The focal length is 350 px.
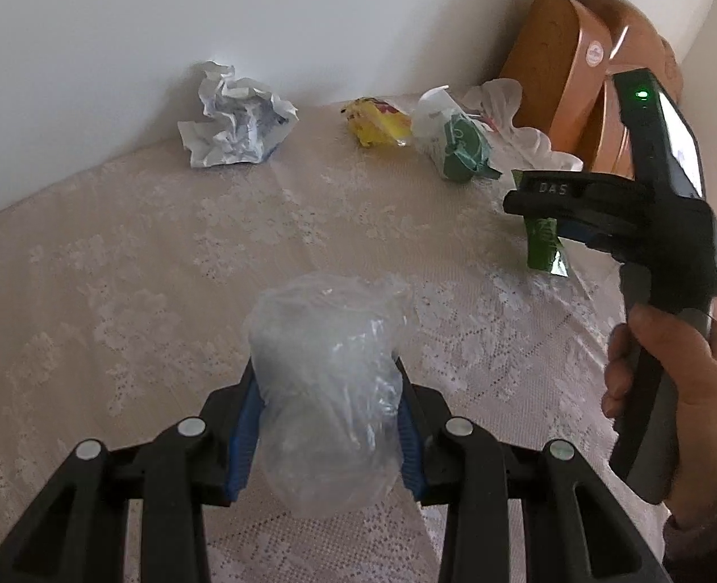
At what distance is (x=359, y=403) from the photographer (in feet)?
0.322

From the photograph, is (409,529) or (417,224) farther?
(417,224)

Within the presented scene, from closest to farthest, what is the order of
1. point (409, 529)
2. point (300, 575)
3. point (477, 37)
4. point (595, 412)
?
point (300, 575) → point (409, 529) → point (595, 412) → point (477, 37)

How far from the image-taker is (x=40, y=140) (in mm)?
171

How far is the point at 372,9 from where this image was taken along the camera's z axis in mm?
245

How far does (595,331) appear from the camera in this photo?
0.231 m

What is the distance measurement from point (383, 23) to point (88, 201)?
306mm

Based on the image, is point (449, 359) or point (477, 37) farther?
point (477, 37)

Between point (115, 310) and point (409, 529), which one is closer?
point (409, 529)

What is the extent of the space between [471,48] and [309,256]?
34.3 centimetres

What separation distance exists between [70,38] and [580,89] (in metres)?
0.525

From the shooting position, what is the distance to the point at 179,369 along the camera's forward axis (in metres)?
0.162

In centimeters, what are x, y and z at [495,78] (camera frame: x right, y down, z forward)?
(19.8, -29.0, 39.6)

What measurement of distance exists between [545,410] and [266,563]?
0.180 meters

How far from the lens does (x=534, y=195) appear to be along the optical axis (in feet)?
0.625

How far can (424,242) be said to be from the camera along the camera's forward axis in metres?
0.240

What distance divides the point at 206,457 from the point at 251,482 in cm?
9.1

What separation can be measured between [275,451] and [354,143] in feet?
0.852

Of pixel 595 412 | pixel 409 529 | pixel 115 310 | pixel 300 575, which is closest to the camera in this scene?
pixel 300 575

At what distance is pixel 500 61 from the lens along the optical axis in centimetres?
37.1

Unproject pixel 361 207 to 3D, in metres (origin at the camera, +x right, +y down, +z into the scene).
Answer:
(0.003, -0.059, 0.246)

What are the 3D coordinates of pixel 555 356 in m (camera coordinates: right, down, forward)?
(0.137, 0.045, 0.213)

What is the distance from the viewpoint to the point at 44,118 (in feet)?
0.531
